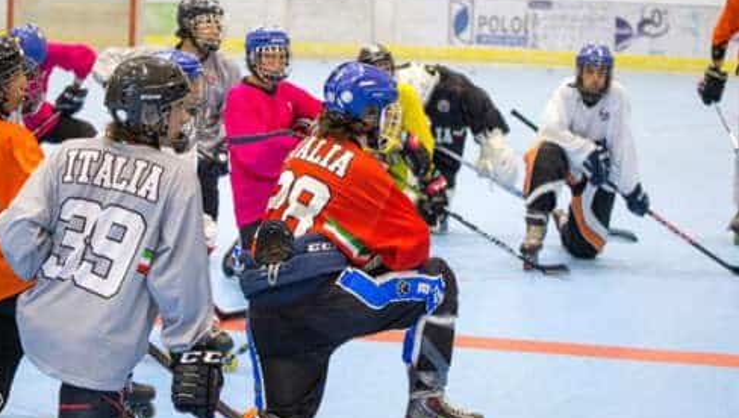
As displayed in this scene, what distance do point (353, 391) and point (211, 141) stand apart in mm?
3148

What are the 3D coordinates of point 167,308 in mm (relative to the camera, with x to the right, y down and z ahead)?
(-529, 260, 8074)

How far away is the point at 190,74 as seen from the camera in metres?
12.2

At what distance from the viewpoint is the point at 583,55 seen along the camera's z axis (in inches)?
662

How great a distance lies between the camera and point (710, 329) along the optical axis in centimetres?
1392

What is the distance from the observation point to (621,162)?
670 inches

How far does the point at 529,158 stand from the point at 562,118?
0.30 metres

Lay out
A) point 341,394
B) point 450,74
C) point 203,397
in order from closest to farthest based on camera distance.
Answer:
point 203,397 → point 341,394 → point 450,74

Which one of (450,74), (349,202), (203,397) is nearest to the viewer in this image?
(203,397)

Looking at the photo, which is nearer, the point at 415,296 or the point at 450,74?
the point at 415,296

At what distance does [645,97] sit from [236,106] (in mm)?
19404

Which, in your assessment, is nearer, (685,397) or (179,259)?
(179,259)

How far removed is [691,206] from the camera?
20.2 meters

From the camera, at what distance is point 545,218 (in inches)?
670

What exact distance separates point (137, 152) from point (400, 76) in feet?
32.5

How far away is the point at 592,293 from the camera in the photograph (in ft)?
50.5

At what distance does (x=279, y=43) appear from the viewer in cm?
1270

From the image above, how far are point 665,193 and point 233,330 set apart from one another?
8250 millimetres

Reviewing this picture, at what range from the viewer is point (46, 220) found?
8092mm

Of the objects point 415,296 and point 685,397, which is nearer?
point 415,296

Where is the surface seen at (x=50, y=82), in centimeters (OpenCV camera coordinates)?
(-324, -129, 3133)

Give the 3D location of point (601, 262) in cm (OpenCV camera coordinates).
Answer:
(128, 30, 1697)

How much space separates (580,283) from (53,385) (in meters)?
4.91
